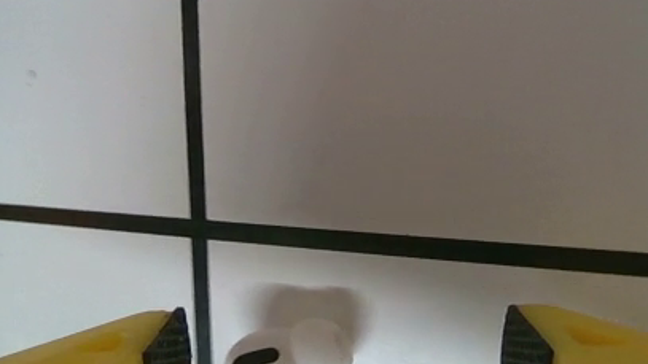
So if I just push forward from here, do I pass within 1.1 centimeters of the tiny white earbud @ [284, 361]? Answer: no
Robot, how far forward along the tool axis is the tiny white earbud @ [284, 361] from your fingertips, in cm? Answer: 1.5 centimeters
